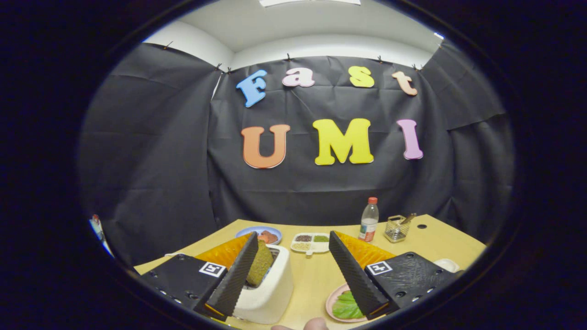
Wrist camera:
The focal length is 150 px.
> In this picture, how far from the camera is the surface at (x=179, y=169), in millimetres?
666 mm
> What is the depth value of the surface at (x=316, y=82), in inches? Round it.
34 in
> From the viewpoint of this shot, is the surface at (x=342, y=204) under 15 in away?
nope
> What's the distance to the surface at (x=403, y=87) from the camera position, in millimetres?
746 mm
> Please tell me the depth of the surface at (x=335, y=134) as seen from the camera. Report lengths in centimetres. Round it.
86 cm
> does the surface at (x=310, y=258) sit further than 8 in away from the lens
yep
